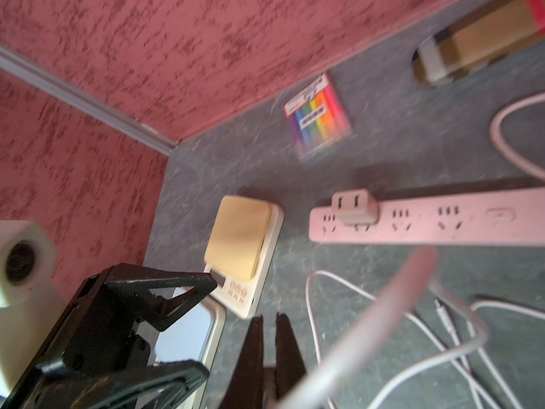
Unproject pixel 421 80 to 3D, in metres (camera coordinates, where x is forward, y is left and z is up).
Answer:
(0.303, -0.193, 0.150)

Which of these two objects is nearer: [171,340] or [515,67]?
[515,67]

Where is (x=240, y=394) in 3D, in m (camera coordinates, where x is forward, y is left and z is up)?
(0.060, 0.008, -0.046)

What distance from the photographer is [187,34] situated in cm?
41.9

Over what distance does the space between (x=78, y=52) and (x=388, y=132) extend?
632 millimetres

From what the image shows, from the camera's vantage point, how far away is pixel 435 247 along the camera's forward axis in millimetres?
261

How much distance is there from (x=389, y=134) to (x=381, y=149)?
0.023 m

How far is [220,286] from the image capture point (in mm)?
408

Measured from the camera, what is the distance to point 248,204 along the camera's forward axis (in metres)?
0.403

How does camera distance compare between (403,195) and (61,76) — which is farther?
(61,76)

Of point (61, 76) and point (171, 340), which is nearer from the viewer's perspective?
point (171, 340)

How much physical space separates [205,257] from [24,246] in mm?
326

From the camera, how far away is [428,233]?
0.803ft

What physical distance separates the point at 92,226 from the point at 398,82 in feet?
2.423

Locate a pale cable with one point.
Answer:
[394, 290]

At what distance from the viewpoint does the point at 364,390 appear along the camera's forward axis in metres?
0.262

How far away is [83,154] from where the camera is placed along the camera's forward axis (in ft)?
1.925

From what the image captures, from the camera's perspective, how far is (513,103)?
24.9 centimetres
